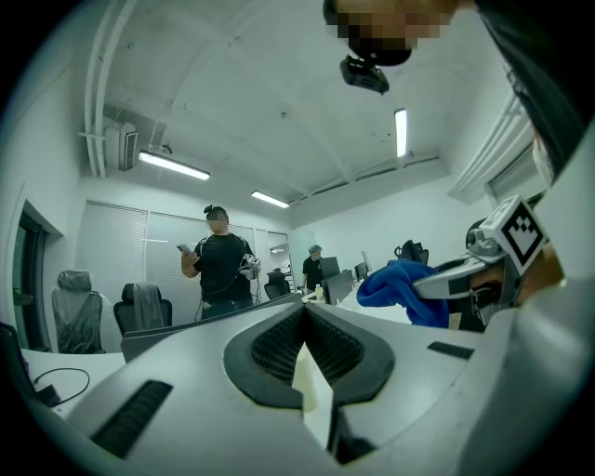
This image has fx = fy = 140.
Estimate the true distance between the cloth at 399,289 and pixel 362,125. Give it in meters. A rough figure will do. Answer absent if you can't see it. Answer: About 3.0 m
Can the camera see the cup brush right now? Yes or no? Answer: No
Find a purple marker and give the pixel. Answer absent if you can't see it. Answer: absent
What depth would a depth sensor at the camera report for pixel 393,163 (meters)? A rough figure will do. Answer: About 3.0 m
